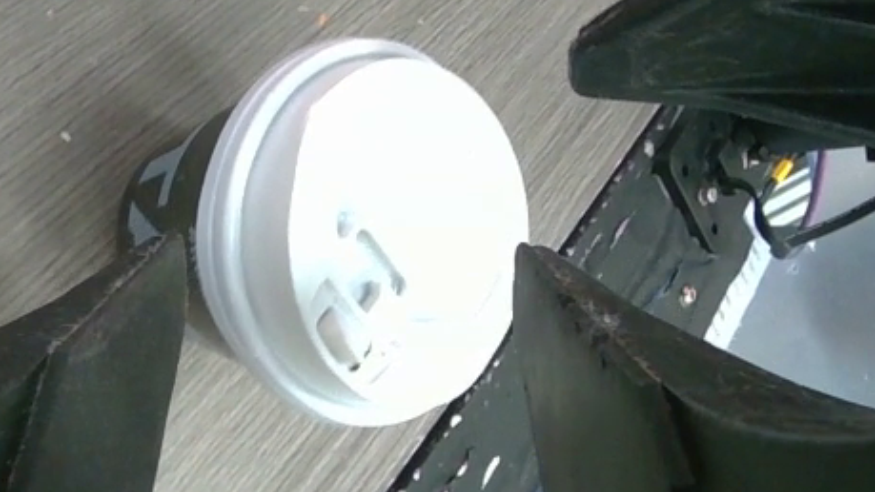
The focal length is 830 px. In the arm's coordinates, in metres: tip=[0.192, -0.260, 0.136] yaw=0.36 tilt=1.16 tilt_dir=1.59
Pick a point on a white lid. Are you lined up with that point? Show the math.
White lid: at (363, 212)
Where the gripper would land if lowered straight down: (285, 258)
Error right in the image: about 0.020 m
Error up in the image: about 0.011 m
Image right, in the arm's axes = (cos(yaw), sin(yaw)) = (cos(0.36), sin(0.36)) = (0.936, 0.352)
Image up, in the arm's axes = (-sin(yaw), cos(yaw)) = (-0.352, 0.936)
Move = error right * image right + error up * image up = 0.020 * (0.936, 0.352) + 0.011 * (-0.352, 0.936) = (0.015, 0.017) m
Target = tip + move = (0.192, -0.260) + (0.015, 0.017) = (0.207, -0.243) m
Distance to move = sqrt(0.015^2 + 0.017^2) = 0.023 m
Lined up (within 0.02 m)? 0.023 >= 0.02, so no
